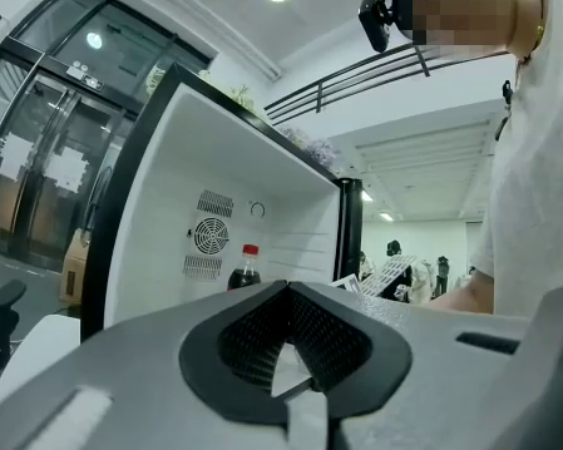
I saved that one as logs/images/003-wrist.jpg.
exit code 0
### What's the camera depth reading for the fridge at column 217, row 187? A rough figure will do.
Its depth is about 0.4 meters.

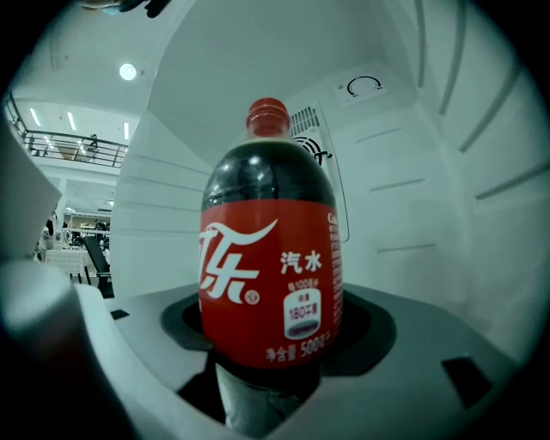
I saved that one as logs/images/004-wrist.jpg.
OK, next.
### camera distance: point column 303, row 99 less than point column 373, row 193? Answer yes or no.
no

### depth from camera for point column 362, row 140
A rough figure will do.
Maybe 0.1 meters.

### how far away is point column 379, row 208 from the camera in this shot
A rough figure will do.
Roughly 0.1 meters from the viewpoint.

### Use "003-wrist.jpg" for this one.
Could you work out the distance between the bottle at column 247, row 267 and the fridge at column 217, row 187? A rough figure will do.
Best guess: 0.2 meters.

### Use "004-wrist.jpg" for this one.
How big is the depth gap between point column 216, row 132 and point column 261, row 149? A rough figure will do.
Looks like 0.2 meters.

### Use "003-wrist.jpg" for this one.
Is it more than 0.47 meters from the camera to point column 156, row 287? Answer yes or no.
no

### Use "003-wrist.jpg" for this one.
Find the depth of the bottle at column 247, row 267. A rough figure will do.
Looks like 0.4 meters.

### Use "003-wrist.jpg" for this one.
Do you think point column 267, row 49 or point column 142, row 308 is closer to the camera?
Pretty sure it's point column 142, row 308.

